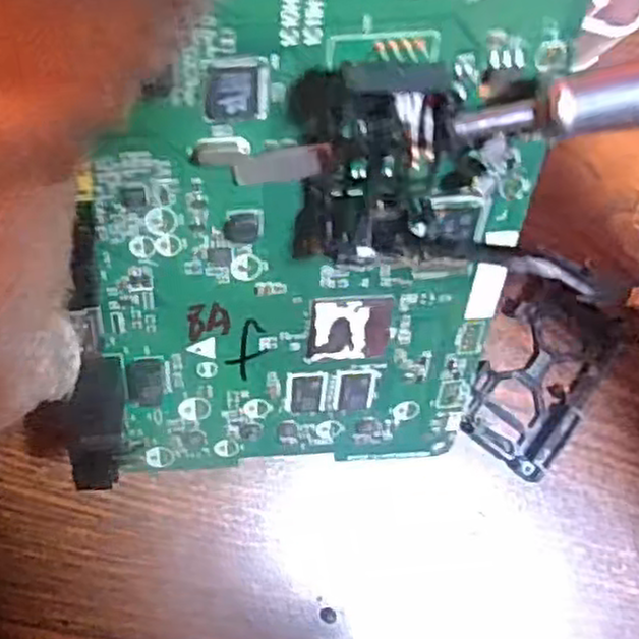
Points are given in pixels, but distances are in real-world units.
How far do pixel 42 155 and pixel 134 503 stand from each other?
0.145 meters

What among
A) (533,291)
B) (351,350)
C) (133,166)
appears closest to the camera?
(133,166)

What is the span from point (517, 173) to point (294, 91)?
5.3 cm

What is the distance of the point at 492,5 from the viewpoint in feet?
0.485

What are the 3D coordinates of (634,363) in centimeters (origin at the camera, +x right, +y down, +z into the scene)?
(10.6, 1.7, 28.1)

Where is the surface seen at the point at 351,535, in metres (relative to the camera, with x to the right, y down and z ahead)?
(0.009, 0.073, 0.248)

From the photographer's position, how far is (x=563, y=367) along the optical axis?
0.273m

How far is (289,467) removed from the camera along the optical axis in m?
0.246

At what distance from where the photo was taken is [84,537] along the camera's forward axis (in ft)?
0.736

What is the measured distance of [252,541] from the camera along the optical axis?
239 mm

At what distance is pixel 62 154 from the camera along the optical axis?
116mm

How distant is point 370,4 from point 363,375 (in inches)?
3.72

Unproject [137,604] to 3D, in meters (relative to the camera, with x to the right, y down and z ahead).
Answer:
(-0.058, 0.091, 0.226)

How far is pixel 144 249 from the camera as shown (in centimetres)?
16.6

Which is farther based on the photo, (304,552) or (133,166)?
(304,552)

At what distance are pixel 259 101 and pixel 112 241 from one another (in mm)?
44

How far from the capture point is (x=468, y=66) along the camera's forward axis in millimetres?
154

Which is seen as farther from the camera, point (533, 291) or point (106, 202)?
point (533, 291)

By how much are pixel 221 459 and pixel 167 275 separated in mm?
68

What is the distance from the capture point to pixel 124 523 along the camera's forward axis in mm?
228

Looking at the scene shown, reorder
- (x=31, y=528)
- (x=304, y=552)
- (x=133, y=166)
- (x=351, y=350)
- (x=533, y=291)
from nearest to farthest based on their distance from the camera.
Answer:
(x=133, y=166) < (x=351, y=350) < (x=31, y=528) < (x=304, y=552) < (x=533, y=291)

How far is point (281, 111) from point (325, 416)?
91 millimetres
